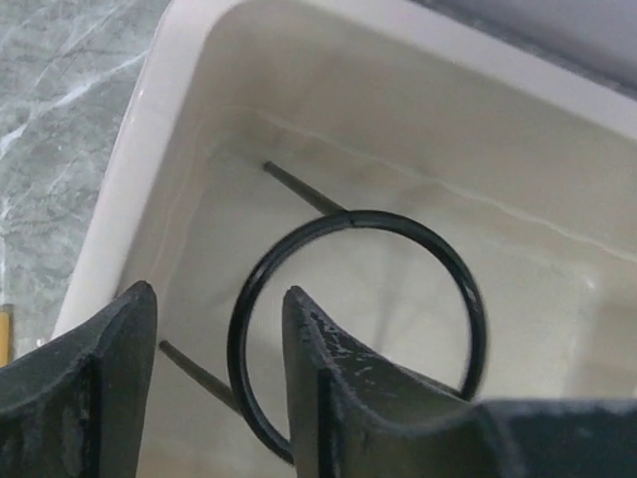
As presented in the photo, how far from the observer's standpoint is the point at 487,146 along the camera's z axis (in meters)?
0.21

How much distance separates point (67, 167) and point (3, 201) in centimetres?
3.5

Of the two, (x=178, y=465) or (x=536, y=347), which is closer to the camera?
(x=178, y=465)

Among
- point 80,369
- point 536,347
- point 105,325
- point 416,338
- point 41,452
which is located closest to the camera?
point 41,452

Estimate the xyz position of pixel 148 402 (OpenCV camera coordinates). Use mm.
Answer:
(-87, 84, 271)

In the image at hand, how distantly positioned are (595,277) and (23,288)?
313 millimetres

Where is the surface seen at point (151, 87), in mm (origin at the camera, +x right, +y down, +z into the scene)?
(-48, -43, 150)

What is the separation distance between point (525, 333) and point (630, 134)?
176 millimetres

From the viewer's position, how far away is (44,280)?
0.25m

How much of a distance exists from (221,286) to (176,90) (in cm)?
14.5

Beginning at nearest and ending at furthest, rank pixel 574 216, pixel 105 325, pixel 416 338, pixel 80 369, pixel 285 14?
pixel 80 369, pixel 105 325, pixel 285 14, pixel 574 216, pixel 416 338

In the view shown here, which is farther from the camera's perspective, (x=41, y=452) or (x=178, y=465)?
(x=178, y=465)

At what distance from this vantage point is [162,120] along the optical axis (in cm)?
15.1

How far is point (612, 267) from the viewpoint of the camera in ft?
1.08

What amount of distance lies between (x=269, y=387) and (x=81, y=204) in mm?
135

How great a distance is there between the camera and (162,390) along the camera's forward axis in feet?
0.89

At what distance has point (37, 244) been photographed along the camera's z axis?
0.829 feet

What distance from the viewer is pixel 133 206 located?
151 millimetres

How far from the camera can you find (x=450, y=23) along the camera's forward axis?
0.16 metres

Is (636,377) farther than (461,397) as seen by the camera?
Yes

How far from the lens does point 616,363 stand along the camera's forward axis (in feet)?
1.12

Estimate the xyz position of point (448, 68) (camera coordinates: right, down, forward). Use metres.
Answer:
(0.036, -0.049, 0.162)

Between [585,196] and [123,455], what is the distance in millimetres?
210
